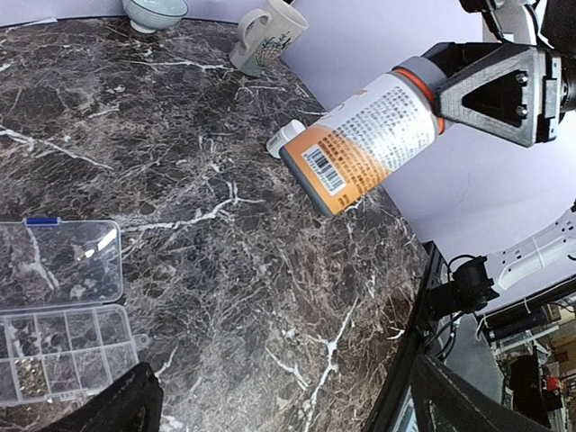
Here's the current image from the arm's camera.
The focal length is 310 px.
From where the picture was taken, the spot at pixel [40, 365] is about 0.165m away.
Of the two, the spot at pixel [110, 313] and the spot at pixel [203, 327], the farther is the spot at pixel [203, 327].
Between the spot at pixel [180, 116] and the spot at pixel [211, 67], the more distant from the lens is the spot at pixel [211, 67].
The Euclidean distance from the spot at pixel [203, 327] to the spot at pixel [387, 402] measures 0.290m.
The scene depth at the spot at pixel [43, 362] is 0.168m.
The spot at pixel [387, 402] lies at roughly 0.366m from the camera.
Measured point to point, the spot at pixel [40, 365] and the spot at pixel [110, 313] are 0.076m apart.
